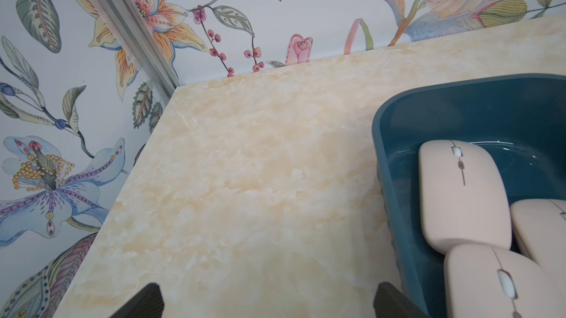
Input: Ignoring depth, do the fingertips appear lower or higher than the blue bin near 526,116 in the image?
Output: lower
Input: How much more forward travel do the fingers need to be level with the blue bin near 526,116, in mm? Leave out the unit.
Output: 132
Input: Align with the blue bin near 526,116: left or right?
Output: right
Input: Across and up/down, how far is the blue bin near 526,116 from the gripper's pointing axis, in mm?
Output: 224 right, then 38 up
